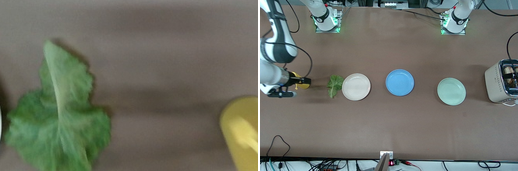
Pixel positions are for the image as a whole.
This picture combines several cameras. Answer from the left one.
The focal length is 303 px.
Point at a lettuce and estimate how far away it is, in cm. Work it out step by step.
Position in the image: (58, 120)
Endpoints: (24, 95), (109, 139)
Apparent size = sqrt((109 - 24)^2 + (139 - 95)^2) = 96 px
Physical size: about 11.2 cm
Depth = focal length * physical size / apparent size = 303 * 11.2 / 96 = 35.4 cm
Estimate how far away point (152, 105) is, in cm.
35.1
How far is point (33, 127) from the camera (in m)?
0.34
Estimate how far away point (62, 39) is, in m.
0.33
